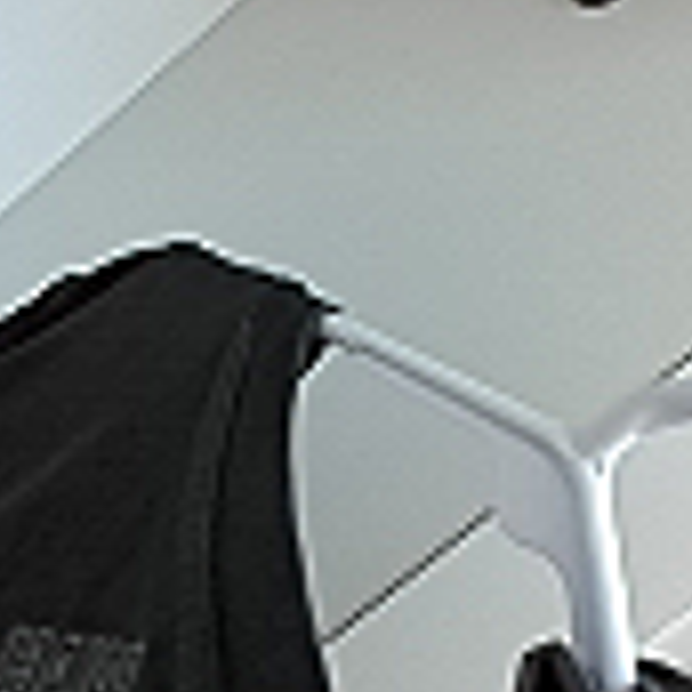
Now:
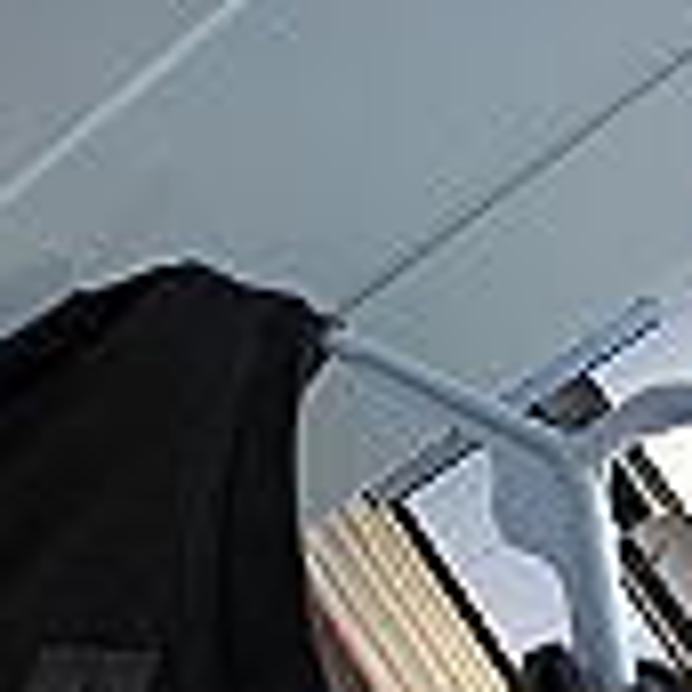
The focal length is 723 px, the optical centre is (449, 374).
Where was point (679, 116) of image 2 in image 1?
out of view
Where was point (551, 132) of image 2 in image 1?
out of view
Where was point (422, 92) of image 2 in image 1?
out of view
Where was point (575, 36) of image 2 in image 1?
out of view
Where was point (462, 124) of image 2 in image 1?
out of view
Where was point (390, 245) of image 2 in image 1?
out of view
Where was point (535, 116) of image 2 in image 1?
out of view
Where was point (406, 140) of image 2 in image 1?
out of view
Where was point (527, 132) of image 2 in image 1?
out of view
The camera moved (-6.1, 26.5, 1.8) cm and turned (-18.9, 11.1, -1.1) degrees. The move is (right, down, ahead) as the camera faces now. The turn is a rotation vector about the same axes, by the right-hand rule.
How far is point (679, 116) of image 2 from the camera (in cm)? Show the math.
In image 1: out of view, so can't triangulate
Depth ≈ 40.3 cm
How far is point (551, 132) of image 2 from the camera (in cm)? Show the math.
In image 1: out of view, so can't triangulate
Depth ≈ 41.4 cm
